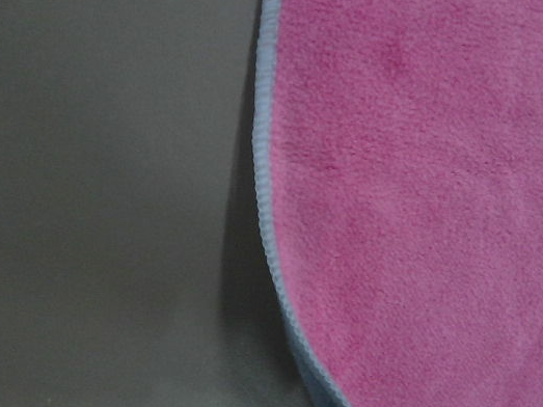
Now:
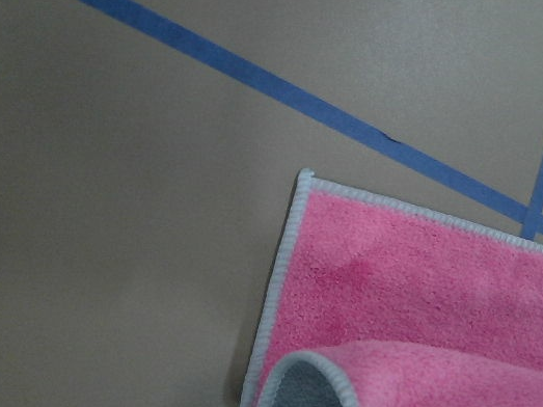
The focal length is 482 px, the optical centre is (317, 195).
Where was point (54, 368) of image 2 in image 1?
[2, 0]
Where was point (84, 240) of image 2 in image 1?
out of view
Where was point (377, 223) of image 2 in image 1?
out of view
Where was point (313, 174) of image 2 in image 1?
out of view
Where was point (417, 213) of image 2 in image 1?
out of view
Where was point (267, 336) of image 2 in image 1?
out of view
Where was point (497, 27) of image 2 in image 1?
out of view
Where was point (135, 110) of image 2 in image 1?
out of view
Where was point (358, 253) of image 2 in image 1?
out of view
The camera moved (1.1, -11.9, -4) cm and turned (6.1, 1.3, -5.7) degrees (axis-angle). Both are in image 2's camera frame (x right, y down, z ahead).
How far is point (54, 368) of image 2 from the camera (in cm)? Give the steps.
Match in image 1: (2, 0)
Lens distortion: small
Without the rotation = (2, 0) rotated by (-6.1, -1.3, 5.7) degrees = (17, 25)
Shift in y = 25 - 368 = -343 px
Pixels from centre = 25 - 195 = -170 px
Depth = (focal length * move down - pixels from centre * move ahead) / shift = (482 * (-11.9) - (-170) * (-4)) / (-343) = (-5735.8 - 680) / (-343) = -6415.8 / (-343) = 18.7 cm
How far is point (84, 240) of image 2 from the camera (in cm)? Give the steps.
Match in image 1: out of view, so can't triangulate
Estimated depth ~ 19.1 cm
